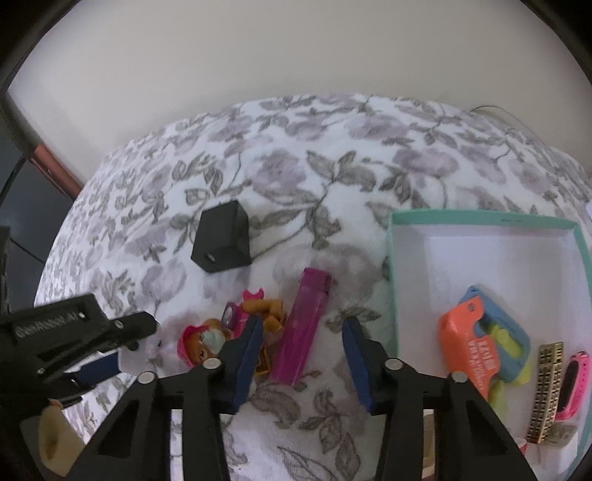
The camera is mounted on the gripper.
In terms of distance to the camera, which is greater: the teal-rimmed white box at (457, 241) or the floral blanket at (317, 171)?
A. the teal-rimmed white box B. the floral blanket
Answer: B
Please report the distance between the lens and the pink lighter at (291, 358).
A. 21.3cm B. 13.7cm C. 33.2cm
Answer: B
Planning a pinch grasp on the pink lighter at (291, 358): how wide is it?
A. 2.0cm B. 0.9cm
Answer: A
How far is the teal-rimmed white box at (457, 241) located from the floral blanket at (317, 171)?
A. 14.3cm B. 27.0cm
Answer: A
